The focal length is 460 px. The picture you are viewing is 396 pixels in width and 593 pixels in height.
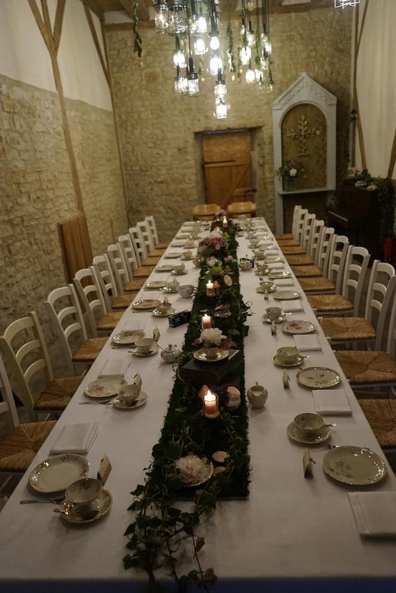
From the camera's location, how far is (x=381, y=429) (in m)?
2.36

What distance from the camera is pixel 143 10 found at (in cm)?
862

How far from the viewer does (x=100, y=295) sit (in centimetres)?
456

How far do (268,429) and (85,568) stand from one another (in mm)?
917

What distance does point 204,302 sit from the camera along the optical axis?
3.60 m

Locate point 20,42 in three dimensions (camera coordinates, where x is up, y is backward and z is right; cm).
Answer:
(284, -515, -199)

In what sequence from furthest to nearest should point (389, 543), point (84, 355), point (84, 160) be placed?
point (84, 160)
point (84, 355)
point (389, 543)

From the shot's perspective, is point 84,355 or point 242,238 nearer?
point 84,355

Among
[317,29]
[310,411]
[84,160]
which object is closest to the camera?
[310,411]

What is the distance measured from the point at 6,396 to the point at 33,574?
4.83 ft

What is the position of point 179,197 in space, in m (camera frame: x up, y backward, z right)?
(2.16, -10.01, -0.39)

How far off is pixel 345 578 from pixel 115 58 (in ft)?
32.6

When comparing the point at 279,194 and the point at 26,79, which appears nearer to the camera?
the point at 26,79

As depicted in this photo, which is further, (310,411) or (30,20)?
(30,20)

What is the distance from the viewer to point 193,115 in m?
9.53

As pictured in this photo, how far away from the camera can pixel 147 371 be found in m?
2.63

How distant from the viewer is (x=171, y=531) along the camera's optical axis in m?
1.47

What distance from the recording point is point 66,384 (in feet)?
10.4

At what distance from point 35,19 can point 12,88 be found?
4.60ft

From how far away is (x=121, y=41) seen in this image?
9164 millimetres

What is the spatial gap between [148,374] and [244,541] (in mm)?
1274

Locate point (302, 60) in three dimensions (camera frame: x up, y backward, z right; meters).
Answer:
(4.70, -9.18, 2.08)

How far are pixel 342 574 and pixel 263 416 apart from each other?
827 millimetres
